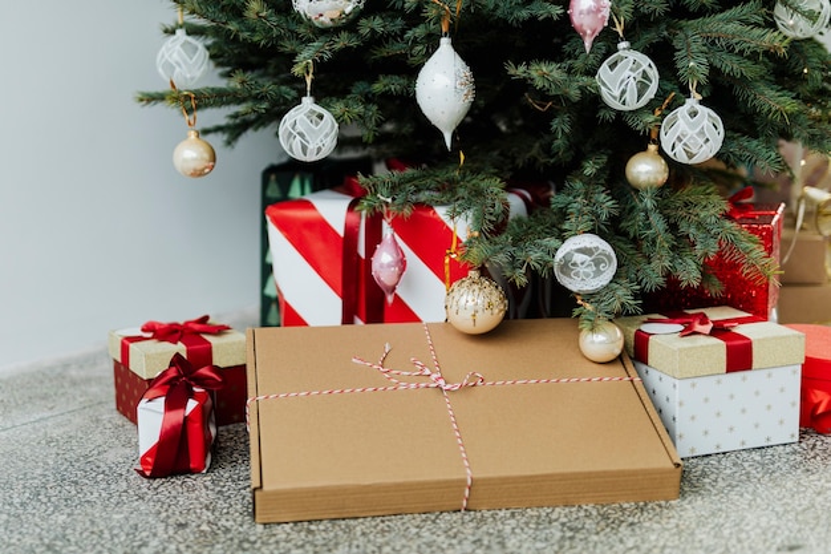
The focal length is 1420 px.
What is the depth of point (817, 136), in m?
1.480
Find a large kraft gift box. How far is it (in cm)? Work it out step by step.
Location: (444, 423)
Edges: (252, 415), (663, 431)
Apparent span = sqrt((663 - 252)^2 + (431 - 415)^2) = 411 px
True span: about 38.7 cm
Depth = focal length * true span / apparent span = 1420 * 38.7 / 411 = 133.7 cm
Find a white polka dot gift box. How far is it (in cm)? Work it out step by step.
Location: (718, 377)
Edges: (616, 322), (798, 412)
Apparent span = sqrt((798 - 616)^2 + (412 - 322)^2) = 203 px
True span: about 20.2 cm
Depth = focal length * true span / apparent span = 1420 * 20.2 / 203 = 141.3 cm
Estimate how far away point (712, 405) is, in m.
1.408
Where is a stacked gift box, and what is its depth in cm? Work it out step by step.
Location: (345, 258)
Edges: (274, 261), (523, 213)
Apparent span = sqrt((523 - 274)^2 + (261 - 213)^2) = 254 px
True span: about 28.4 cm
Depth = focal length * true span / apparent span = 1420 * 28.4 / 254 = 158.8 cm
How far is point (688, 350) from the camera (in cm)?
138.9
